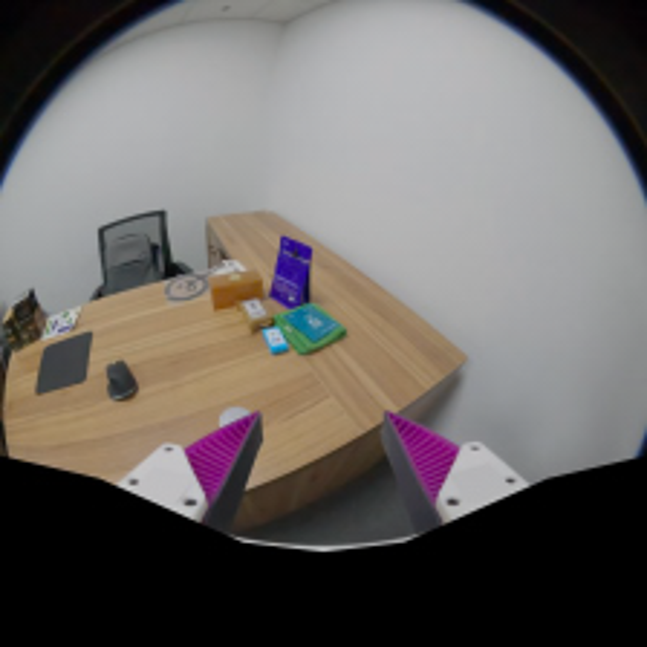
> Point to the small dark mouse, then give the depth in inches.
x=122, y=379, 15.8 inches
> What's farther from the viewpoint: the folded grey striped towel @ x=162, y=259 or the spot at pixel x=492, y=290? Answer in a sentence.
This image doesn't seem to have a folded grey striped towel in it.
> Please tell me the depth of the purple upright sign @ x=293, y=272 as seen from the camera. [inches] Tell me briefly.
27.8 inches from the camera.
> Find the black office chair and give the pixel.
x=131, y=249
